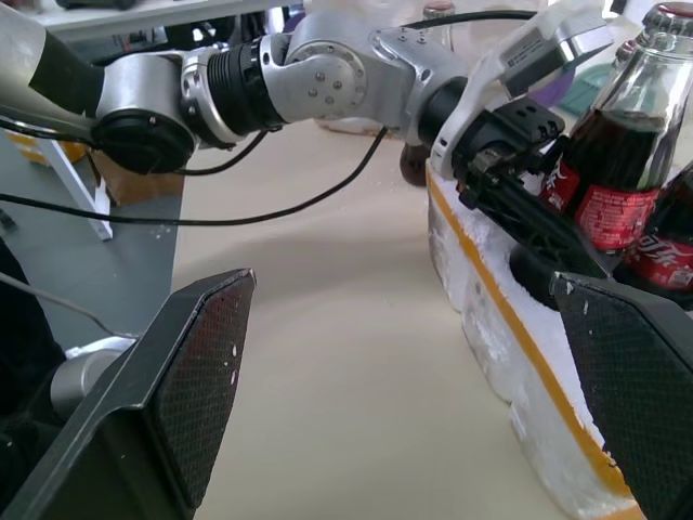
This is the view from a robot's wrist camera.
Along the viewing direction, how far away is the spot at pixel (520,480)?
269 mm
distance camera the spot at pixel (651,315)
71 mm
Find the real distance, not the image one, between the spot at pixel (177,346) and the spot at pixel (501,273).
232 mm
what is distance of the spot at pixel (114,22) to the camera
1010 mm
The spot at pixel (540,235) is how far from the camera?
241 mm
